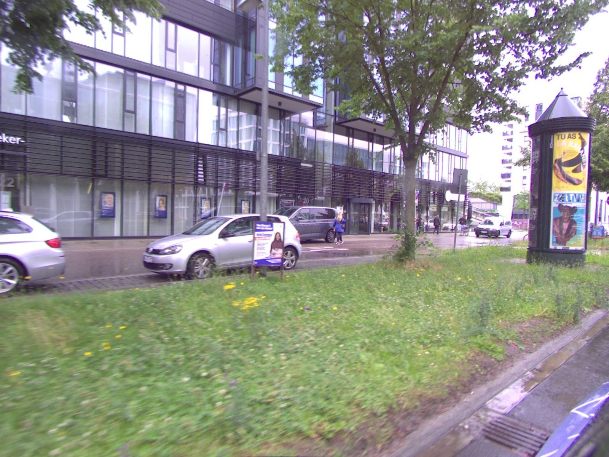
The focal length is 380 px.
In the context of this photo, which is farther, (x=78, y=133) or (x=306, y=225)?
(x=306, y=225)

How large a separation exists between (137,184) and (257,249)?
13.4 m

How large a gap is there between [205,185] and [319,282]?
1447cm

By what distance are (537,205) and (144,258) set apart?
11.7 m

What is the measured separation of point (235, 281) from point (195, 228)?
11.6ft

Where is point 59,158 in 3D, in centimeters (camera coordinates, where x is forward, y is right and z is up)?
(1587, -1073, 292)

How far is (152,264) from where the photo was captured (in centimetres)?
832

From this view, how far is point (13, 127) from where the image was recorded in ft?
48.4

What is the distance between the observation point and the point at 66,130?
52.1 ft

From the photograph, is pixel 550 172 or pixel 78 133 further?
pixel 78 133

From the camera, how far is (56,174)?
15708 millimetres

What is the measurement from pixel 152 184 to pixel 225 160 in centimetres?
465

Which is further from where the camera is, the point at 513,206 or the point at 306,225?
the point at 513,206

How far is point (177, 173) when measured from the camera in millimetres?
19823

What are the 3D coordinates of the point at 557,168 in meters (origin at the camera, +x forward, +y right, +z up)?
(11.90, 7.60, 1.76)

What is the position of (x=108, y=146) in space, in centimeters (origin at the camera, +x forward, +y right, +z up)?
(1735, -932, 375)

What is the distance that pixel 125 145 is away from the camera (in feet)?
57.9

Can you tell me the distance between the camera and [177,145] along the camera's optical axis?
19402mm

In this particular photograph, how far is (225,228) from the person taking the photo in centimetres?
879

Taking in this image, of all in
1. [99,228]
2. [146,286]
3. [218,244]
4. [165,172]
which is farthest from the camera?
[165,172]

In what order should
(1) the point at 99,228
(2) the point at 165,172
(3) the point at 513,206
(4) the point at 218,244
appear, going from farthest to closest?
(3) the point at 513,206 → (2) the point at 165,172 → (1) the point at 99,228 → (4) the point at 218,244

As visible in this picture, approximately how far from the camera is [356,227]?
2907 cm

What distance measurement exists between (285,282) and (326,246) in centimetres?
1058
